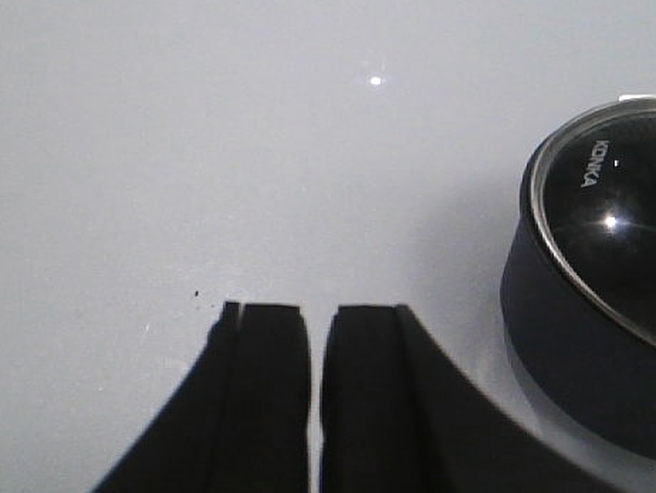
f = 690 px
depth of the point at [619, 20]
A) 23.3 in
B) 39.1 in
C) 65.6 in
A
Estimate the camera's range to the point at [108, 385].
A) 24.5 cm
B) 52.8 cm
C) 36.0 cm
C
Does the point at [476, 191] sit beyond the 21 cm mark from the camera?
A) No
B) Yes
B
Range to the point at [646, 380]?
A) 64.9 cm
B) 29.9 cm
B
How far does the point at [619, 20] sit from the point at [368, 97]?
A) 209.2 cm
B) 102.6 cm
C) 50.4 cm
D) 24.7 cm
D
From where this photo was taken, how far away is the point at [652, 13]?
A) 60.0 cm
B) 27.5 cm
A
